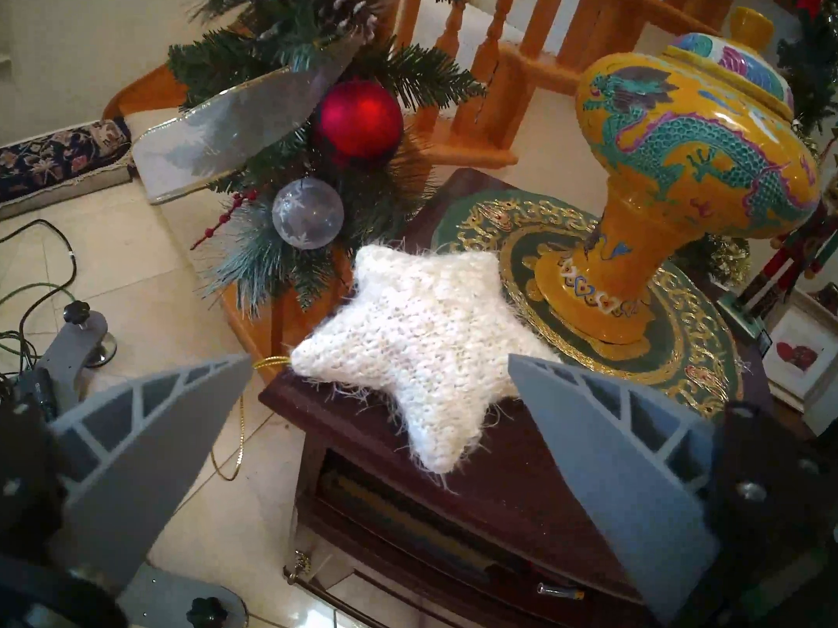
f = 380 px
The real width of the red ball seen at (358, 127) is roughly 2.9 inches.
